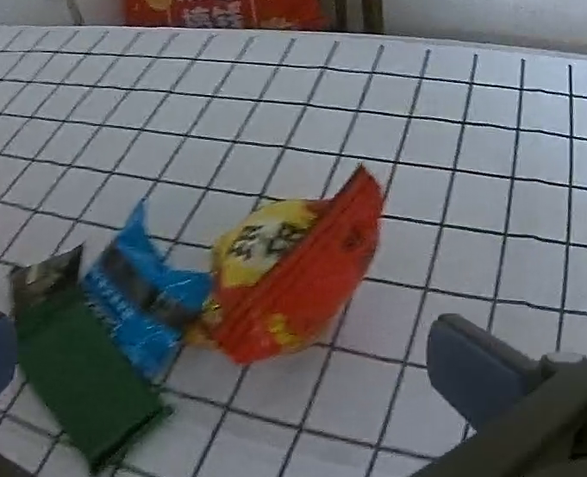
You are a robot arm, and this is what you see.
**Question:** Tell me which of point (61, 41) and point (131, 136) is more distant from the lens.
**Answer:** point (61, 41)

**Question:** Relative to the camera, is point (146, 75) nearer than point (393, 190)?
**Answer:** no

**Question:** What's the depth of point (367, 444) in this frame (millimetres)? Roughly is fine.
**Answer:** 288 mm

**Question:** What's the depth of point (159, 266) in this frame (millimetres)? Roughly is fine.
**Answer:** 331 mm

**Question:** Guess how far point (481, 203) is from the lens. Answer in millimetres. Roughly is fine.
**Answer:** 376 mm

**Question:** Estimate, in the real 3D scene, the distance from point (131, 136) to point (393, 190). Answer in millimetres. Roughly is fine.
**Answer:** 201 mm

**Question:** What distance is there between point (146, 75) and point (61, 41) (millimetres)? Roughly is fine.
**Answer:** 136 mm

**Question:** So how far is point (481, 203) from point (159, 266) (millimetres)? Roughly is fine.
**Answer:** 191 mm

